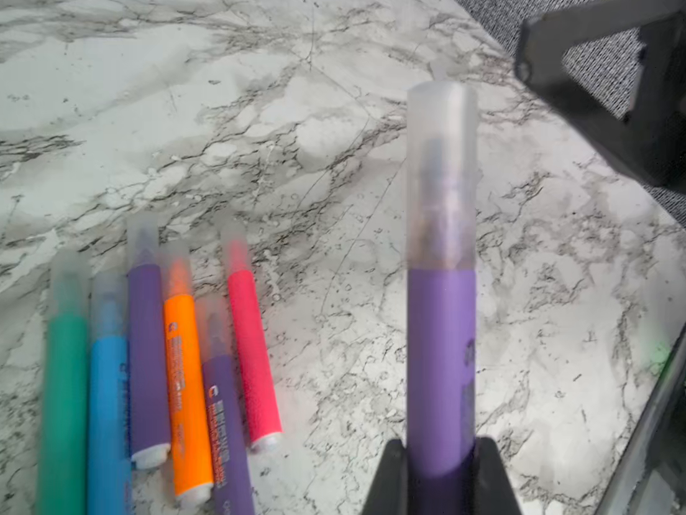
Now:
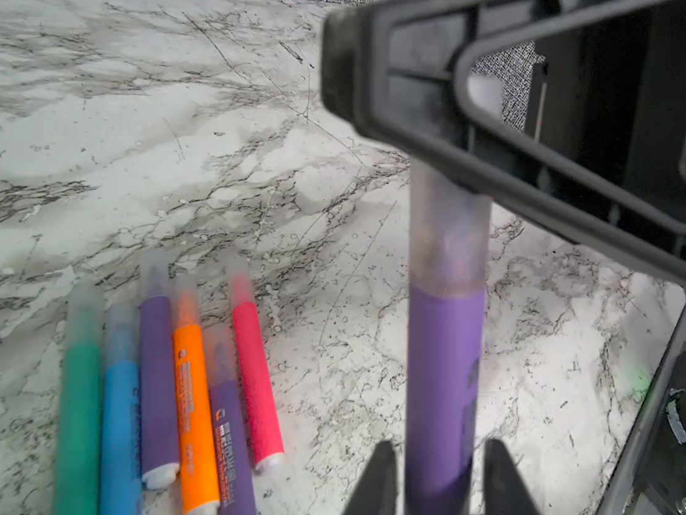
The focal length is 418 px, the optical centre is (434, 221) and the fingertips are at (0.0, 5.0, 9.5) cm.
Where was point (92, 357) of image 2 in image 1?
[78, 329]
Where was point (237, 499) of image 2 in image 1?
[231, 481]
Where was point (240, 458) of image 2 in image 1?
[234, 438]
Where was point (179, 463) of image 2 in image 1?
[170, 442]
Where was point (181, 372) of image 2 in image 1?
[172, 346]
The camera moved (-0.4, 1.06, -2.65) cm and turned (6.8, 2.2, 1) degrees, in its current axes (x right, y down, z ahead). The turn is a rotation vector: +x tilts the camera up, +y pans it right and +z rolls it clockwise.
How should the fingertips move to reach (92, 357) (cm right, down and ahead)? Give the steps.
In image 1: (78, 329)
Lens distortion: small
Without the rotation = (78, 329) rotated by (-6.8, -2.2, -1) degrees = (36, 396)
Shift in x = 36 - 92 = -56 px
Pixels from centre = 36 - 434 = -398 px
Depth = (focal length × move right - pixels from centre × move ahead) / shift = (418 × (-0.4) - (-398) × (-2.65)) / (-56) = (-167.2 - 1054.7) / (-56) = -1221.9 / (-56) = 21.8 cm
Right of the camera ≈ -18.0 cm
Down from the camera ≈ 6.6 cm
From the fingertips = (right, down, depth) - fingertips = (-18.0, 6.6, 21.8) - (0.0, 5.0, 9.5) = (-18.0, 1.6, 12.3) cm
Between the fingers? no
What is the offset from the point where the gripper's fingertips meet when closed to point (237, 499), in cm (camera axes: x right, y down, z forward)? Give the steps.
In image 1: (231, 481)
Lens distortion: small
Without the rotation = (231, 481) rotated by (-6.8, -2.2, -1) degrees = (197, 566)
Shift in y = 566 - 499 = 67 px
Pixels from centre = 566 - 221 = 345 px
Depth = (focal length × move down - pixels from centre × move ahead) / shift = (418 × 1.06 - 345 × (-2.65)) / 67 = (443.08 - (-914.25)) / 67 = 1357.33 / 67 = 20.3 cm
Right of the camera ≈ -9.7 cm
Down from the camera ≈ 12.6 cm
From the fingertips = (right, down, depth) - fingertips = (-9.7, 12.6, 20.3) - (0.0, 5.0, 9.5) = (-9.7, 7.6, 10.8) cm
Between the fingers? no
